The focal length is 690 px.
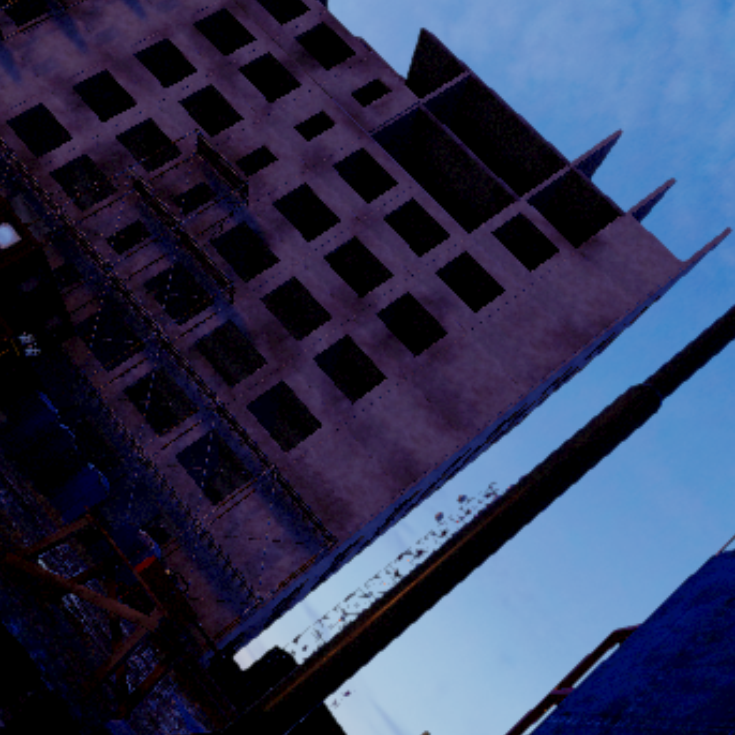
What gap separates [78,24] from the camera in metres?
39.4

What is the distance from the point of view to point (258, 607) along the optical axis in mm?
27047

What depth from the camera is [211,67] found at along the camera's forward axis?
39.7m

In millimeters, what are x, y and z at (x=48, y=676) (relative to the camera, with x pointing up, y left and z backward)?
(-2287, 2370, -4528)

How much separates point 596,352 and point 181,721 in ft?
133

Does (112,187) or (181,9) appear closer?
(112,187)

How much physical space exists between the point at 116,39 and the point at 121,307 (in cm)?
1677

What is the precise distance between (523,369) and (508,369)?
0.74m

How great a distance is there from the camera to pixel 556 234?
3882 cm

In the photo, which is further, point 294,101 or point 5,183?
point 294,101

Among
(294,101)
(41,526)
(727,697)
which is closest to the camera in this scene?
(727,697)

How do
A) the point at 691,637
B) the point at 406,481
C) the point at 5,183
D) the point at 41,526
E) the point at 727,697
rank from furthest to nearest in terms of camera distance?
1. the point at 5,183
2. the point at 406,481
3. the point at 691,637
4. the point at 41,526
5. the point at 727,697

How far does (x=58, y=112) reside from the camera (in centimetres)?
3648

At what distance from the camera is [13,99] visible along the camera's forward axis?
1430 inches

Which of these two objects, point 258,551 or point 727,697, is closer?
point 727,697

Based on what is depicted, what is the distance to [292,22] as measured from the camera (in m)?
42.3

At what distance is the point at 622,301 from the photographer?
37646mm

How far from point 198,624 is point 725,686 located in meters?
16.7

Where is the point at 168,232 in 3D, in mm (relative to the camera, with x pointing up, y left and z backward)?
(6416, 9955, -34132)

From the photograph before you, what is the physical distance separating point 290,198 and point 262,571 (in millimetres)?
20298

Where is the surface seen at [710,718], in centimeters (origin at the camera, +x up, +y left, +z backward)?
(-712, -680, -1387)

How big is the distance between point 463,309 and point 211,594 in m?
18.5

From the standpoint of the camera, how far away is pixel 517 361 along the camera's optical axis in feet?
114
